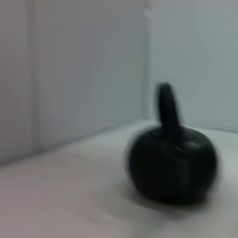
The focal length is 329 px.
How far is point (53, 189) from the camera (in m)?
0.472
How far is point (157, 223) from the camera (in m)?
0.396
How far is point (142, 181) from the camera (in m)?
0.435
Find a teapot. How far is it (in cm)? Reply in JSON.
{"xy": [172, 164], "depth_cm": 40.7}
